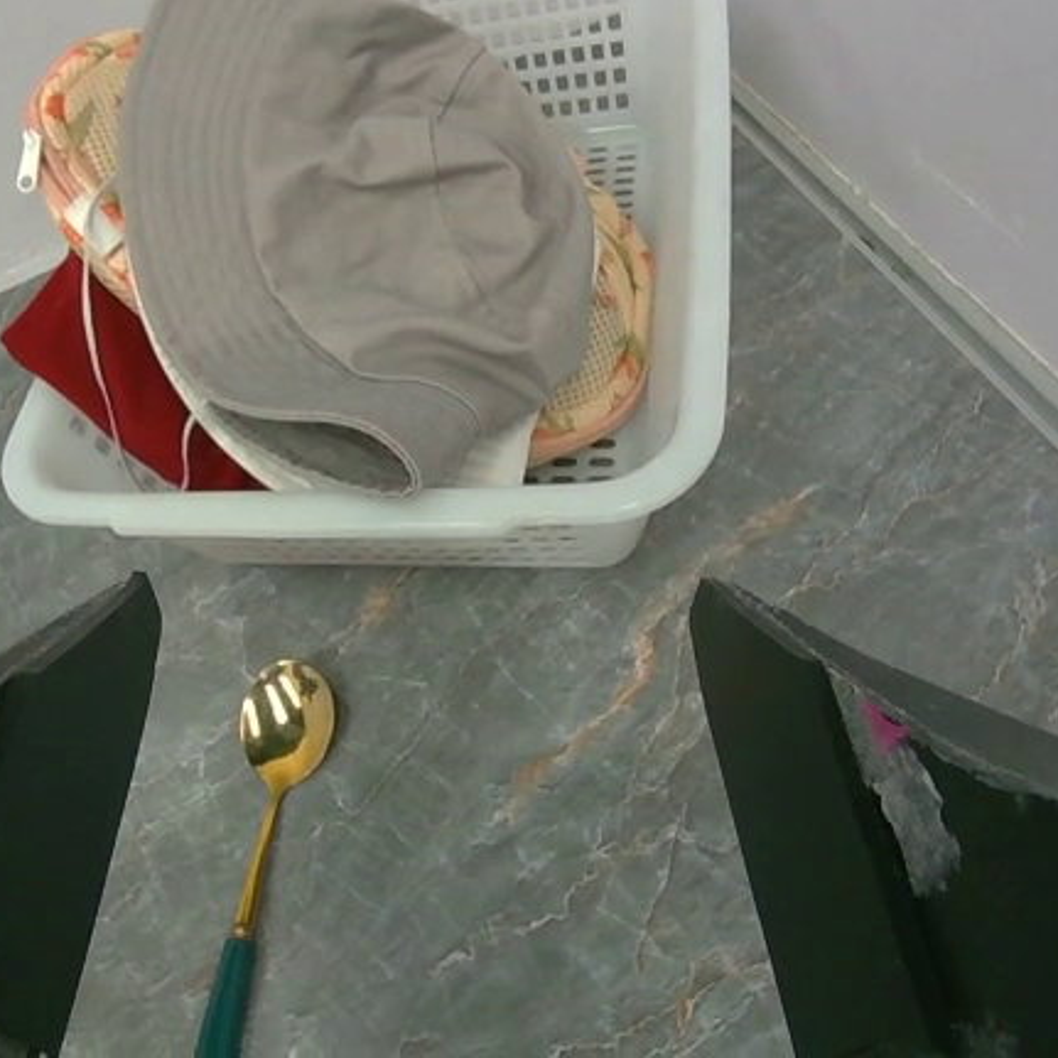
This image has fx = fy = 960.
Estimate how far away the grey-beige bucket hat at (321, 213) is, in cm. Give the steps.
True span ≈ 21.6 cm
Edge pixels: (127, 88), (571, 374)
Span in pixels = √((571 − 127)² + (374 − 88)²) = 528 px
Depth = focal length × true span ÷ span in pixels = 960 × 21.6 ÷ 528 = 39.3 cm
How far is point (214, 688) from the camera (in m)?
0.404
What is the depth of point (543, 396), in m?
0.363
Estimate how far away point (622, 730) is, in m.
0.348
